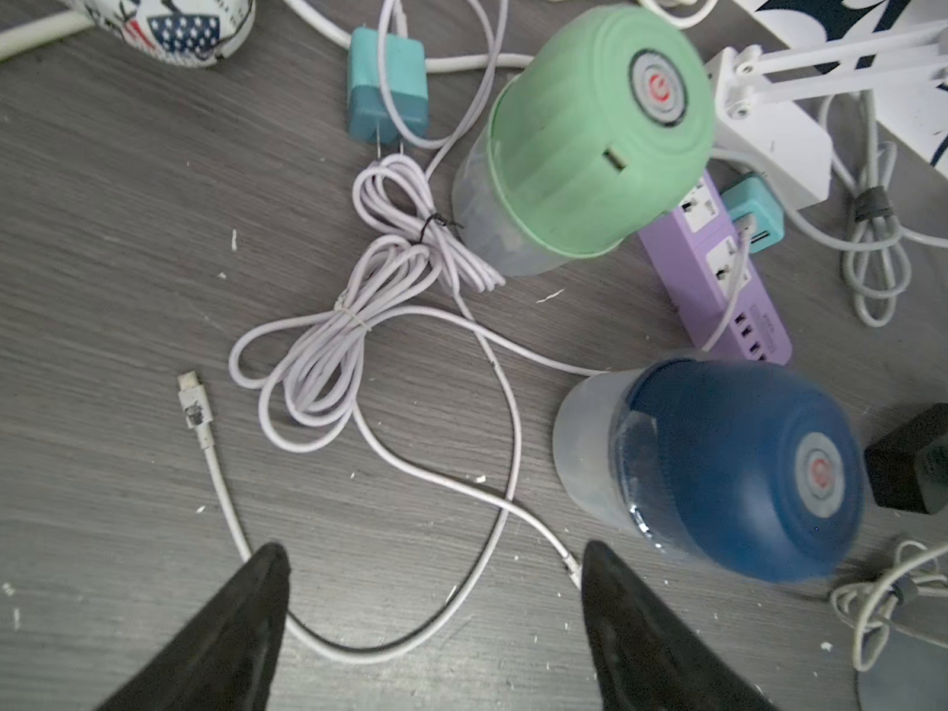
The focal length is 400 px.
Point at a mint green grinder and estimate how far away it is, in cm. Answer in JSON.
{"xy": [590, 151], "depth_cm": 14.4}
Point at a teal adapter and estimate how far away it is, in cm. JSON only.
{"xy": [748, 198], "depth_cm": 28.5}
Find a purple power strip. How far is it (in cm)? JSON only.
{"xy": [689, 240], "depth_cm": 26.1}
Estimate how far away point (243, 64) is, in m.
0.209
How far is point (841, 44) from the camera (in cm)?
27.8
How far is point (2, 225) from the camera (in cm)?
16.6
